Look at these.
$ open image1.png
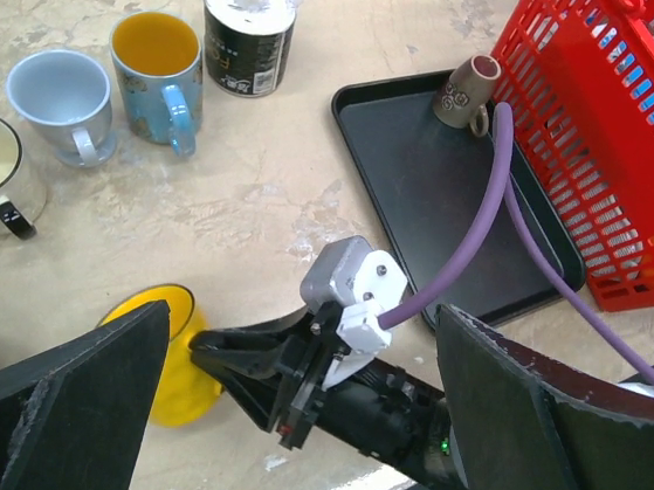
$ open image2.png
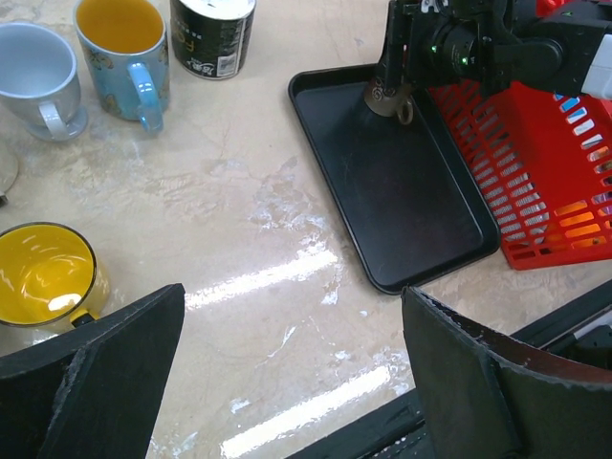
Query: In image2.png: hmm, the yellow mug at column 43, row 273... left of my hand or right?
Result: Left, as far as I can tell.
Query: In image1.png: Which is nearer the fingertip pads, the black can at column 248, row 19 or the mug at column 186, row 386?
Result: Go with the mug.
